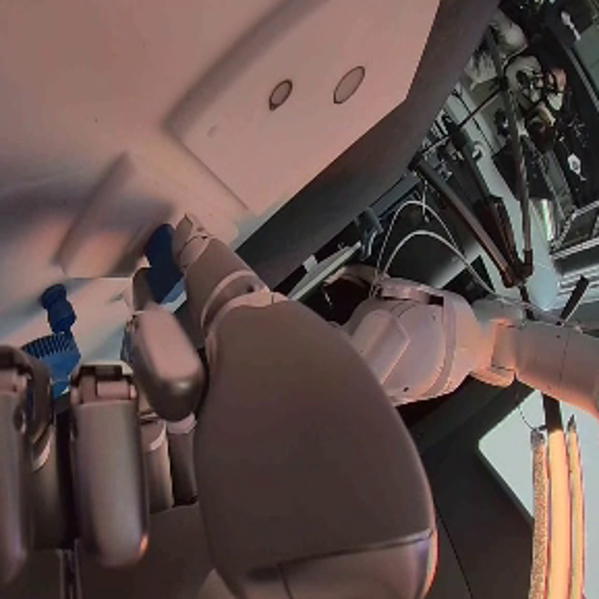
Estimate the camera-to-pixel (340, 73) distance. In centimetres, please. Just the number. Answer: 12.3
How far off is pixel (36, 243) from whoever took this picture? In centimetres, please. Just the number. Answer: 7.0
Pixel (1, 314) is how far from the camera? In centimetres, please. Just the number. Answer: 7.3
